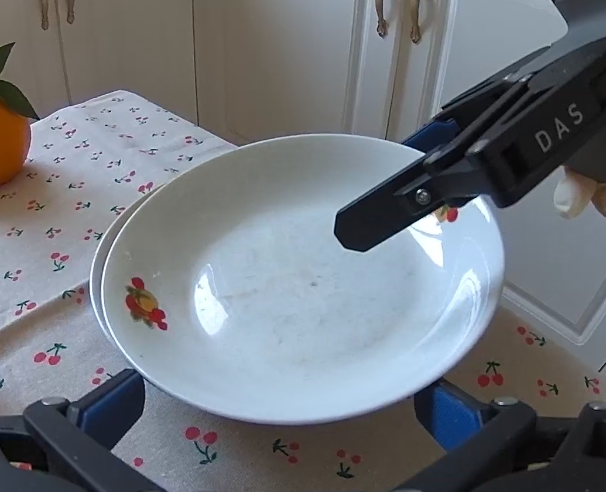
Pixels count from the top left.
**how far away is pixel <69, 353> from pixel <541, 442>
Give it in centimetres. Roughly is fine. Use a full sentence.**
The distance from pixel <541, 442> to pixel <69, 353> is 20 centimetres.

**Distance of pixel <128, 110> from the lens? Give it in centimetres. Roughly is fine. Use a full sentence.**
The picture puts pixel <128, 110> at a depth of 43 centimetres.

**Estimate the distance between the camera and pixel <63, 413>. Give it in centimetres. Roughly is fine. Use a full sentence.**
Pixel <63, 413> appears at a camera distance of 9 centimetres.

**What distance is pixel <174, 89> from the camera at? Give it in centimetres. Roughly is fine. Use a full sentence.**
The camera is separated from pixel <174, 89> by 114 centimetres.

